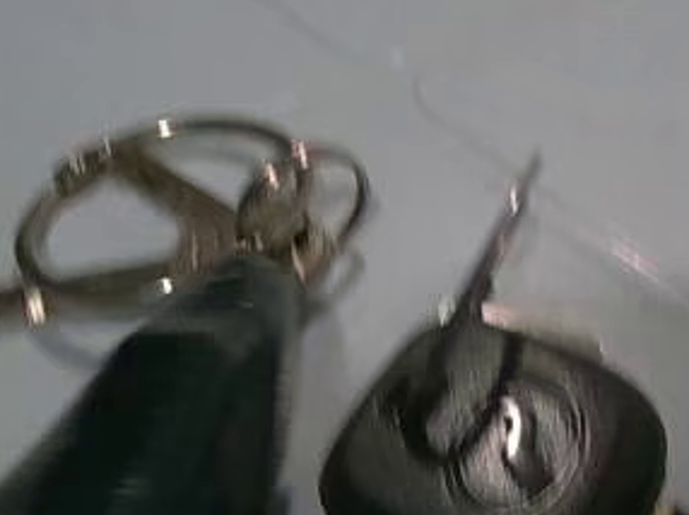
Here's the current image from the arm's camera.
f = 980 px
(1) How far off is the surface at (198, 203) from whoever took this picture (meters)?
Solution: 0.134 meters.
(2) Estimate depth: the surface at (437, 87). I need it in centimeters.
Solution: 15.3 centimeters.
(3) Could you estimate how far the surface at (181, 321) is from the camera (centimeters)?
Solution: 9.0 centimeters.
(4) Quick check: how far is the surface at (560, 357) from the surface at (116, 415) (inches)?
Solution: 1.8 inches.
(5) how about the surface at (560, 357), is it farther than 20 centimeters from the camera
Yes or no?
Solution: No.
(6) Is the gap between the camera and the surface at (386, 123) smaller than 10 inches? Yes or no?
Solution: Yes.
